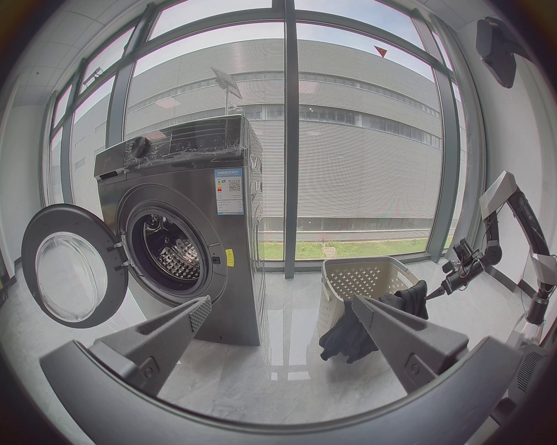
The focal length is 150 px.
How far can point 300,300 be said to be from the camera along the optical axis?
83.2cm

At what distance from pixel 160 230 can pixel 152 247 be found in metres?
0.185

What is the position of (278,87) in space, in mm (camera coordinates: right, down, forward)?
(6, -882, 783)

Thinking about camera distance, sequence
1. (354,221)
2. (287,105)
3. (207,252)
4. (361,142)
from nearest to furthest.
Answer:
(207,252), (287,105), (361,142), (354,221)

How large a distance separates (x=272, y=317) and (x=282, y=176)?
83.4 centimetres

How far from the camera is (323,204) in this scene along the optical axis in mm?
1022

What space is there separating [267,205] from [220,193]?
66.4 cm

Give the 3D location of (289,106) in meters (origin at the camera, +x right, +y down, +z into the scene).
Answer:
(0.061, -0.640, 0.706)

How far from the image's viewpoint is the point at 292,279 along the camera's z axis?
103.0cm

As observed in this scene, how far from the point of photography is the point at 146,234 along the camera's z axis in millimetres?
483

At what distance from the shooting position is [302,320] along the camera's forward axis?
2.271ft

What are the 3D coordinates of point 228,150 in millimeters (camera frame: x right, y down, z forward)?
(-109, -160, 306)

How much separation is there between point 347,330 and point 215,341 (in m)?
0.549

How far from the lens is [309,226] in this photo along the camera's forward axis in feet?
3.529

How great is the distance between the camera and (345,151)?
910mm

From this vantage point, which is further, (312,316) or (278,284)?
(278,284)

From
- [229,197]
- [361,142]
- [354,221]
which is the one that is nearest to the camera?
[229,197]

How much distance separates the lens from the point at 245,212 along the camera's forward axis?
0.359 meters

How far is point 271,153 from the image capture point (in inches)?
35.55

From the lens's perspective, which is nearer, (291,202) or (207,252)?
(207,252)

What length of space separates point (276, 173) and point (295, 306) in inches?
31.98

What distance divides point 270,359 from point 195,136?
813 millimetres
